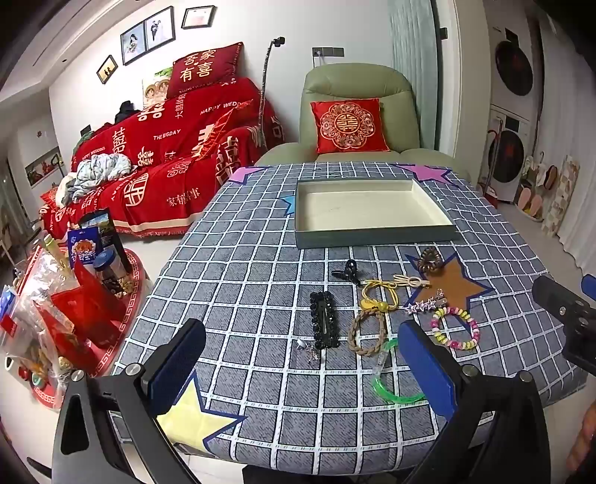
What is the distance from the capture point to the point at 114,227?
0.573 metres

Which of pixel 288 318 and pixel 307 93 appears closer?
pixel 288 318

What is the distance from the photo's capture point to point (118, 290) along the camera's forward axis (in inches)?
21.71

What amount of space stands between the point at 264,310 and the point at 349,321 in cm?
10.8

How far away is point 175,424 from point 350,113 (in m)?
1.409

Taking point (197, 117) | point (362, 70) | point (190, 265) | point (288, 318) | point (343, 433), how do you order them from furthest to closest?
point (197, 117)
point (362, 70)
point (190, 265)
point (288, 318)
point (343, 433)

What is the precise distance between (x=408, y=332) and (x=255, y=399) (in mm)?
180

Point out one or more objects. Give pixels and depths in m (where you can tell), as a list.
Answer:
- pastel bead bracelet (456, 328)
- brown coil tie (432, 258)
- red-covered sofa (168, 156): 1.512 m
- braided tan ring (367, 332)
- black beaded clip (325, 325): 0.263 m
- empty cream-lined tray (373, 238): 0.358 m

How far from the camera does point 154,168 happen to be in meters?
1.312

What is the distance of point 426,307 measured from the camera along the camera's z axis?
259mm

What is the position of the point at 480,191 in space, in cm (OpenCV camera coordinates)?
(135.0, -47.6, 129.2)

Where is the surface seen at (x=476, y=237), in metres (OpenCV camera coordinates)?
(0.350, -0.035, 0.359)

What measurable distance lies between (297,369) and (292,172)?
56.9 centimetres

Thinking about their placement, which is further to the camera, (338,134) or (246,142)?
(338,134)

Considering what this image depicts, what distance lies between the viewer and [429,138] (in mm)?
1207

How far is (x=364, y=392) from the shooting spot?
0.642 feet

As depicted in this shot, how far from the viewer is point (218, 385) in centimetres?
20.9

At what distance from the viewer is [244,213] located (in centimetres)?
48.1
